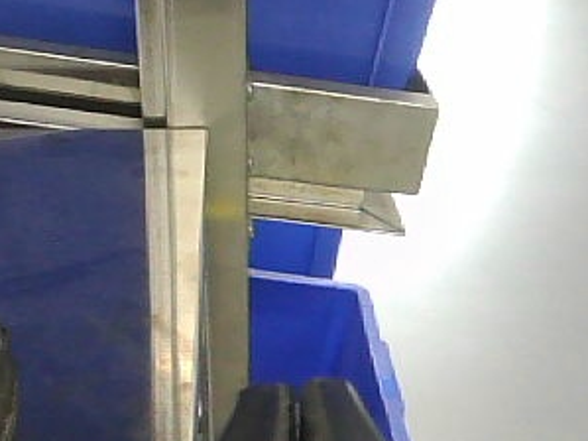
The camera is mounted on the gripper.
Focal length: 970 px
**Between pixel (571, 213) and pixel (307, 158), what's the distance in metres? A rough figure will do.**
1.9

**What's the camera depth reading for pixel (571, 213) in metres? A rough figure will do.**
2.4

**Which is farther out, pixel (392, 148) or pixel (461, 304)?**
pixel (461, 304)

